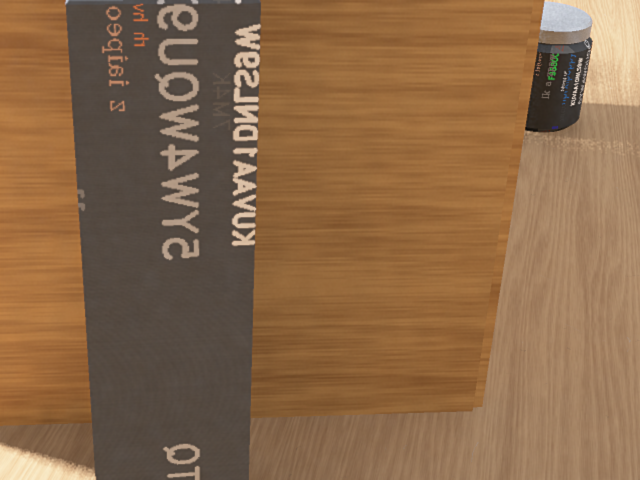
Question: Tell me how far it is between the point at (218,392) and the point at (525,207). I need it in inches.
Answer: about 21.5 in

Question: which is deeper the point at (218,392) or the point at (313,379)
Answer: the point at (313,379)

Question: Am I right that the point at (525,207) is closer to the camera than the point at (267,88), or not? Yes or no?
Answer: no

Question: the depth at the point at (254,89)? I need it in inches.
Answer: about 12.9 in

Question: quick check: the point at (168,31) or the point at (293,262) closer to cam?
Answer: the point at (168,31)

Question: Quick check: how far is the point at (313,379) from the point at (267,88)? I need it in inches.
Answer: about 7.0 in

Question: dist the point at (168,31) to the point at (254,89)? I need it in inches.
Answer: about 1.2 in

